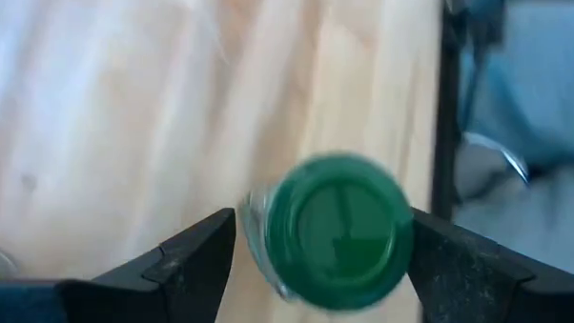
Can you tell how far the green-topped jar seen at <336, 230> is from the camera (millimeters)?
roughly 86 mm
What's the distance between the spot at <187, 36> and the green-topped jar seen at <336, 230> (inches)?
roughly 6.7 in
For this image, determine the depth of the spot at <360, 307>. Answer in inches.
roughly 3.3 in
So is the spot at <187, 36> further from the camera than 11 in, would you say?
no
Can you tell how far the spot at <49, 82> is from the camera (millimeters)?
roughly 175 mm
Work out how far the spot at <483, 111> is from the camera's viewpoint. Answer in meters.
roughly 0.242 m
